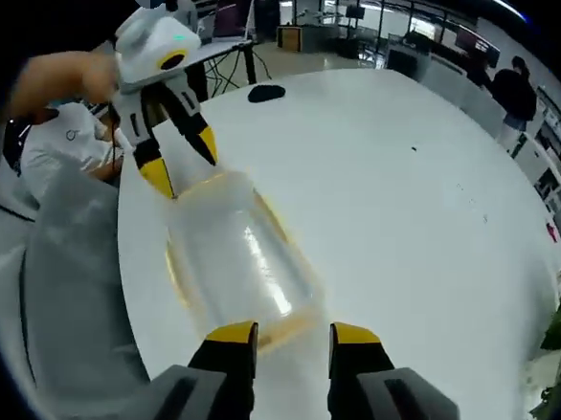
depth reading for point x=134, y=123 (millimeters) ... 146
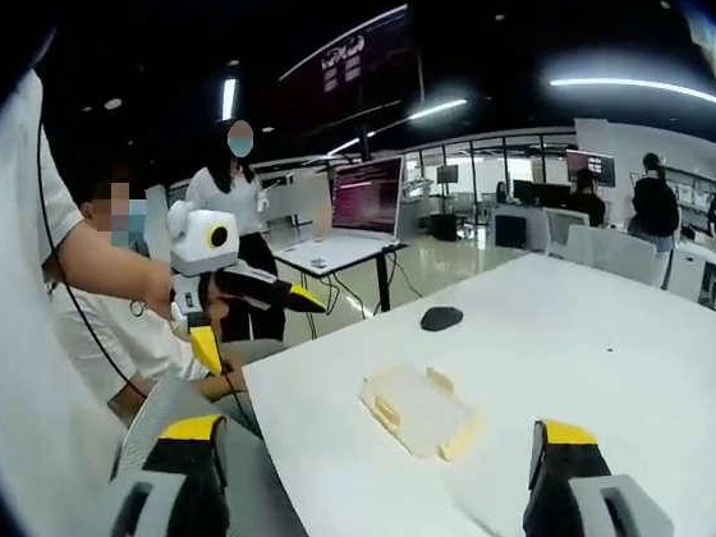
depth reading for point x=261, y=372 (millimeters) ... 478
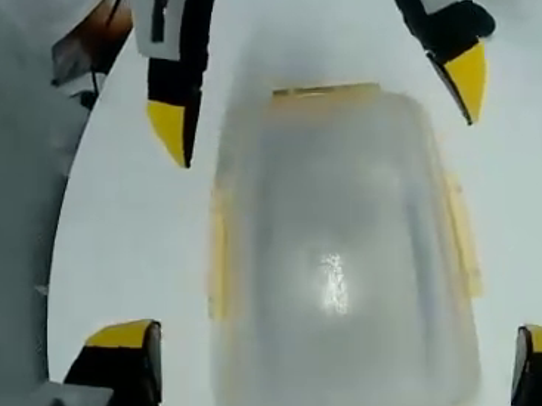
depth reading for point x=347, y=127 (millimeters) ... 239
